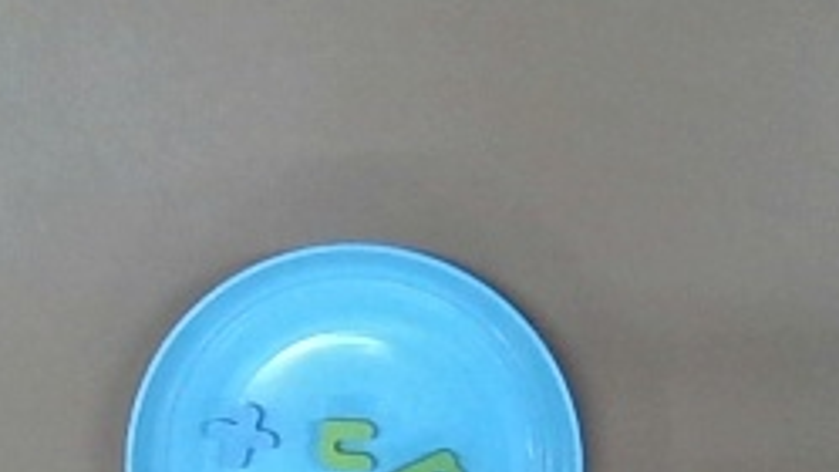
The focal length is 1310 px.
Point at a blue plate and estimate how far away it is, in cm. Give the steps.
Position in the image: (352, 446)
Edges: (126, 466), (581, 466)
Size in pixels = 581 - 126 = 455 px
Actual size ≈ 20.0 cm
Distance from the camera = focal length * actual size / size in pixels = 1310 * 20.0 / 455 = 57.6 cm
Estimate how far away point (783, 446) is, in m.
0.589
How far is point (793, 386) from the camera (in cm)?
58.5
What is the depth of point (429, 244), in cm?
58.1
